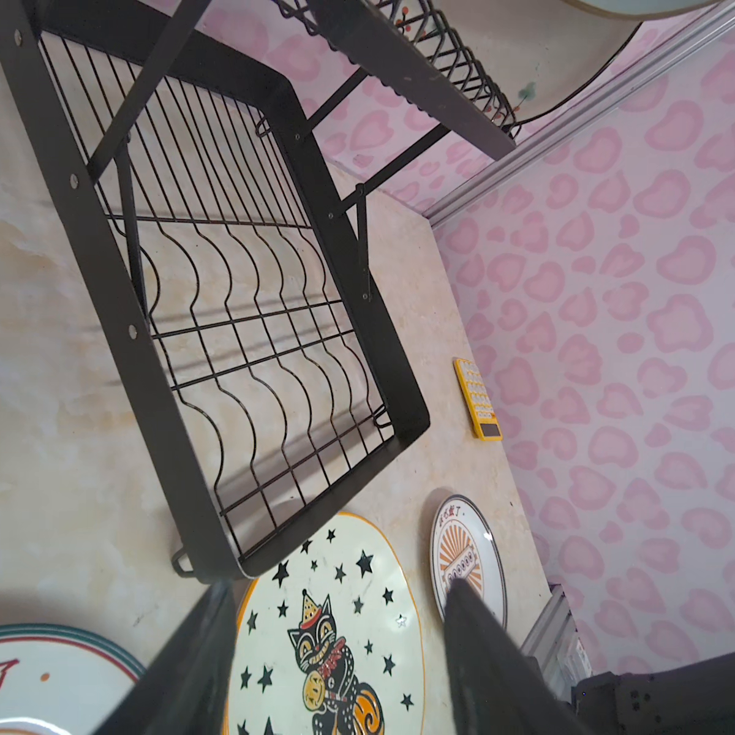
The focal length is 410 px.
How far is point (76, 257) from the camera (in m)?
0.267
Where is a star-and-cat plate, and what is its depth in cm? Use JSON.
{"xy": [342, 568], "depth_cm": 37.3}
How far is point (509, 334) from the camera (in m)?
0.825
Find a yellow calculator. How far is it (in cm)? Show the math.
Pixel: (485, 427)
Opposite edges: (462, 358), (490, 440)
Apparent span = √((490 - 462)² + (440 - 358)²) = 87 px
Real span ≈ 14.2 cm
Depth = focal length · real span / apparent span = 410 · 14.2 / 87 = 66.9 cm
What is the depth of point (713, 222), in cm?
63.2
